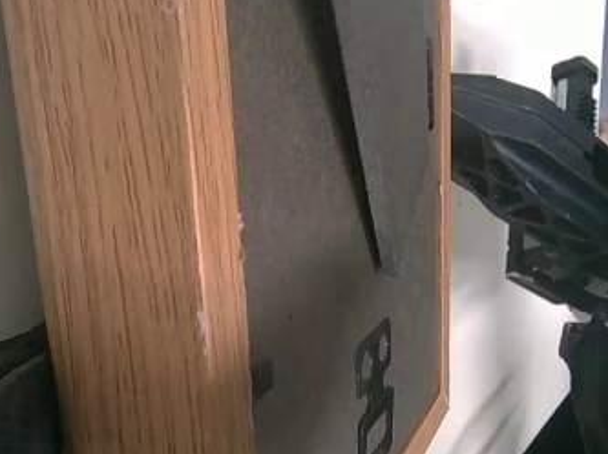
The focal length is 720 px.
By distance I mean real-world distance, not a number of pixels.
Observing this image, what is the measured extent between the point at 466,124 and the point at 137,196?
12.0 cm

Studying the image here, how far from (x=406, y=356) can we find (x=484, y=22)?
0.554ft

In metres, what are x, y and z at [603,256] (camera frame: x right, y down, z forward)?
(0.082, 0.008, 0.201)

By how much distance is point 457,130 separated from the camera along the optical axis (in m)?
0.180

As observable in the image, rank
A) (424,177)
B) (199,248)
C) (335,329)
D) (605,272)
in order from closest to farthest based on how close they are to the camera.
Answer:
(199,248) → (335,329) → (424,177) → (605,272)

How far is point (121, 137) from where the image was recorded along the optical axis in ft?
0.235

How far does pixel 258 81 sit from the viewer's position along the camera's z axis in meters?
0.084

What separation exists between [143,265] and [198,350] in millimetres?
10

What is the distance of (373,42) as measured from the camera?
0.111 meters

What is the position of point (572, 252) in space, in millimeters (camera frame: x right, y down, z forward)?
(74, 7, 205)

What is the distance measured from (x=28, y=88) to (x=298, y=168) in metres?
0.034

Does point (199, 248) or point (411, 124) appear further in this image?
point (411, 124)

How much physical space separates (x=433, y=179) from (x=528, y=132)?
3.5 cm

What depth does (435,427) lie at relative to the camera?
0.183 meters

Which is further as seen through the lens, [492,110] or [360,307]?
[492,110]

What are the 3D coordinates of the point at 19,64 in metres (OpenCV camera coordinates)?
(-0.030, -0.017, 0.076)

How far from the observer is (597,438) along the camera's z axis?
91mm

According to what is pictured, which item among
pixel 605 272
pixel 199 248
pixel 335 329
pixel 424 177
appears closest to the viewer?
pixel 199 248

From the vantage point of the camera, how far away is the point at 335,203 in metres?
0.104

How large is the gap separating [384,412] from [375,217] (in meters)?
0.040

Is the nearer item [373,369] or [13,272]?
[13,272]

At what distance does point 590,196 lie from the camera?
0.618 feet

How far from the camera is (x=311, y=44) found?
0.095m
